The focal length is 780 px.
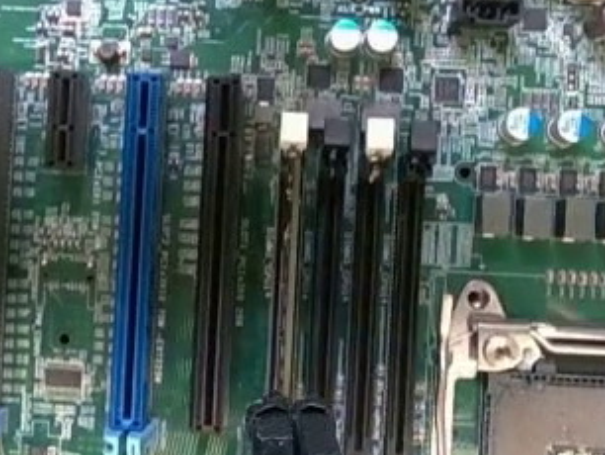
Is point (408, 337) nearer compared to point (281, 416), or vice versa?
point (281, 416)

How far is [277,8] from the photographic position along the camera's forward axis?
20.4 centimetres

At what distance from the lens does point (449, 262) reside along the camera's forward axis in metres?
0.205

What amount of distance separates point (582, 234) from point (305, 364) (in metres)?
0.077

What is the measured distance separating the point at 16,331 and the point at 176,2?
0.097 m

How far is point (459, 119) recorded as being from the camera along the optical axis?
20.6cm

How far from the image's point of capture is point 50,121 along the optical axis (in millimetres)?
192

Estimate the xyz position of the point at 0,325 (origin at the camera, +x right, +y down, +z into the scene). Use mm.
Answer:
(-80, 26, 200)

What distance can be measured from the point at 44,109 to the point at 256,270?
7.0cm

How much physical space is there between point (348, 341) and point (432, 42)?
0.263 feet

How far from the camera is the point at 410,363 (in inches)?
7.94

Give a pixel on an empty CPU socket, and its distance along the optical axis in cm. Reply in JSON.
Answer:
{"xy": [586, 418], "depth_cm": 20.5}

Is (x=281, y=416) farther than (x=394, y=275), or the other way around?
(x=394, y=275)

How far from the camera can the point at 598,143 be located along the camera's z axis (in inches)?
8.17

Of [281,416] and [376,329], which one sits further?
[376,329]

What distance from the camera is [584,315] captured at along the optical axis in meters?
0.207

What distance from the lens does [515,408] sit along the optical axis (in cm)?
20.4

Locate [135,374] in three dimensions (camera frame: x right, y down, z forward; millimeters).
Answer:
(-42, 37, 195)
